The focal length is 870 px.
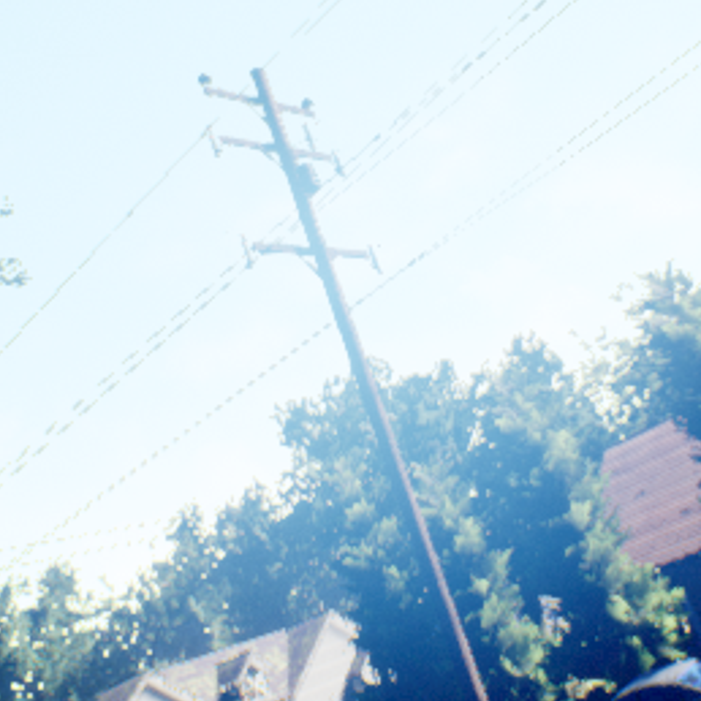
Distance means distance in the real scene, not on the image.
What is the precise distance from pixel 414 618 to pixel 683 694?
13.6 metres

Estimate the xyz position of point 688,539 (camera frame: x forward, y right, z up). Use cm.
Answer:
(2792, 1055, -563)

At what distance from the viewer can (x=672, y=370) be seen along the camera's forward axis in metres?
24.0

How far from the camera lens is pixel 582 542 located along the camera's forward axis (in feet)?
87.5

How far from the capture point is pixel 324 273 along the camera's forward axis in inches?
454

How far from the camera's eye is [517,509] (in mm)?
28890

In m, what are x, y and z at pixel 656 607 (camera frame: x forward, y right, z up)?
(26.54, 8.95, -7.22)

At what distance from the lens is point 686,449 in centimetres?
3110

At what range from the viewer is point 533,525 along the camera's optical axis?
27.9m

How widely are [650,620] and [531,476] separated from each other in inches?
196

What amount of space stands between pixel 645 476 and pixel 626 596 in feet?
22.3

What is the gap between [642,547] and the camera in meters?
29.4

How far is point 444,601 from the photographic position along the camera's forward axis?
1031 centimetres

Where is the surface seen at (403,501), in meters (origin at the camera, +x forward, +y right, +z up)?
(10.65, 0.65, -1.69)

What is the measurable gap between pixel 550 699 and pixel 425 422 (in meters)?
11.3

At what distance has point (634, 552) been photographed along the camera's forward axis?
97.0ft
